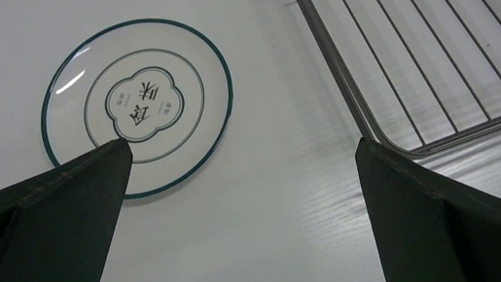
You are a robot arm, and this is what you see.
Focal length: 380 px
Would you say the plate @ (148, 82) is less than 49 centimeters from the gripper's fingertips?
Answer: Yes
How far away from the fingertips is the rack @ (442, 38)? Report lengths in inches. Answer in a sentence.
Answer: Right now, the rack @ (442, 38) is 11.8 inches from the gripper tips.
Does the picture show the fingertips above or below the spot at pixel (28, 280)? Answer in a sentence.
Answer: The fingertips appear above the spot at pixel (28, 280) in the picture.
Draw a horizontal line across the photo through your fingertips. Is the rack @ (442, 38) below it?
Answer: No.
